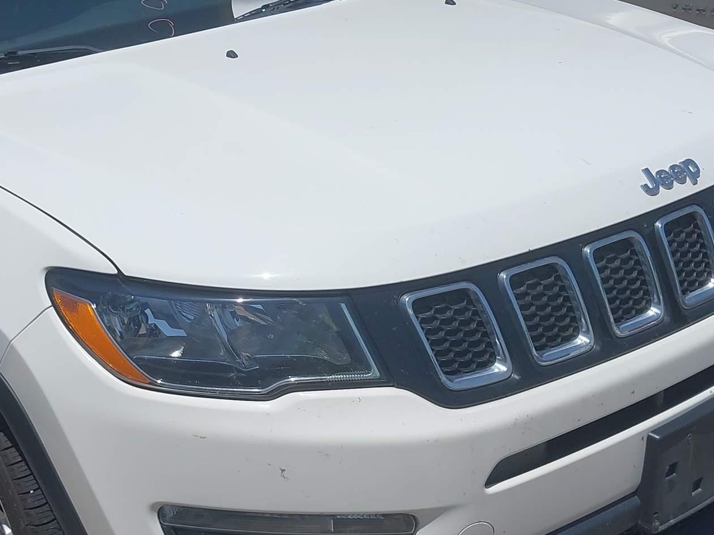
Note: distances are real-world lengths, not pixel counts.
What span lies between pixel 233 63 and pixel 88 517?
1143mm

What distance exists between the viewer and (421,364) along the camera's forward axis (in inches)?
81.9

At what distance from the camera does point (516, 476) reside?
213 centimetres

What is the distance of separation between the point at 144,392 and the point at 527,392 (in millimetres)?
632

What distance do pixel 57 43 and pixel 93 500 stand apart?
130 centimetres

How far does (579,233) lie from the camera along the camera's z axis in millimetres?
2251

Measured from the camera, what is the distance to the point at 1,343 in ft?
7.36

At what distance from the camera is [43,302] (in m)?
2.17

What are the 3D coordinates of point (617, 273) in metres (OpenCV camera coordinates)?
(0.45, 0.01, 2.29)

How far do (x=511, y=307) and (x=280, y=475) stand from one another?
48cm

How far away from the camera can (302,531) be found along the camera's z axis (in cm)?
208

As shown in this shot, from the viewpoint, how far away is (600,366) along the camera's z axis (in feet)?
7.25

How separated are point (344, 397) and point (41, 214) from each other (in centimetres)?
66

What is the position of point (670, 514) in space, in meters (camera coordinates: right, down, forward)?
(0.57, 0.45, 2.36)

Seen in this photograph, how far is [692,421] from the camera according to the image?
2.32 meters

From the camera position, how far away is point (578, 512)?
7.34 ft

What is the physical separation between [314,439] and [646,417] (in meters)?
0.63

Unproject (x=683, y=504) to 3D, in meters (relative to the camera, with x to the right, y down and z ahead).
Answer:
(0.59, 0.43, 2.37)
